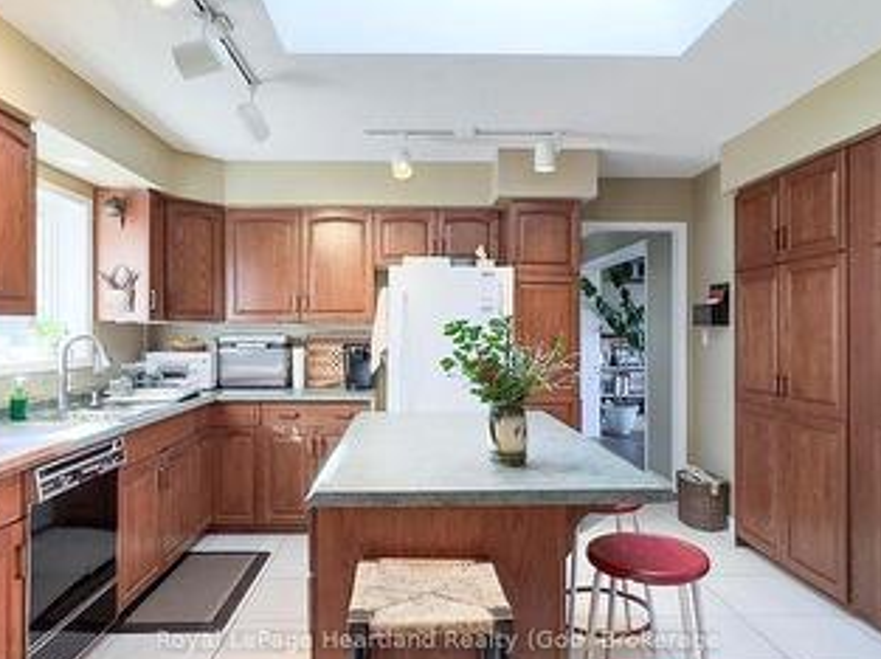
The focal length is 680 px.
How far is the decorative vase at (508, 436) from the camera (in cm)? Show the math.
Edge pixels: (508, 406), (509, 466)
Actual span ≈ 17.9 cm
Span in the image = √((509 − 508)² + (466 − 406)²) = 60 px
Depth = focal length × actual span / span in the image = 680 × 17.9 / 60 = 202.9 cm
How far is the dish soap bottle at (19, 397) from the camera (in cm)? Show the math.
Edge pixels: (19, 377), (17, 421)
Actual span ≈ 19.6 cm
Span in the image = √((19 − 17)² + (421 − 377)²) = 44 px
Depth = focal length × actual span / span in the image = 680 × 19.6 / 44 = 302.9 cm
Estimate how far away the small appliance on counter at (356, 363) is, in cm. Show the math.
Edge pixels: (357, 341), (359, 390)
Actual span ≈ 34.2 cm
Span in the image = √((359 − 357)² + (390 − 341)²) = 49 px
Depth = focal length × actual span / span in the image = 680 × 34.2 / 49 = 474.6 cm
